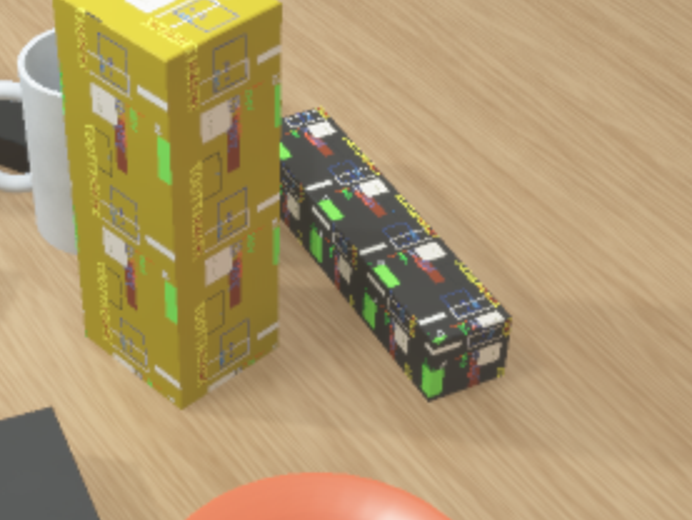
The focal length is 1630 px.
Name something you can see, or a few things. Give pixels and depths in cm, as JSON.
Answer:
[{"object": "box", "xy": [388, 261], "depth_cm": 82.4}]

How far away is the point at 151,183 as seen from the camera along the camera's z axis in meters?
0.72

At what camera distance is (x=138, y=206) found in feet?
2.40

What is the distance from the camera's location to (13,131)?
0.93 meters

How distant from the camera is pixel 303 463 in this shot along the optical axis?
30.32 inches

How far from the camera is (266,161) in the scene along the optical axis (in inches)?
29.42

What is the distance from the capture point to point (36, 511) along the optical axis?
2.294 feet
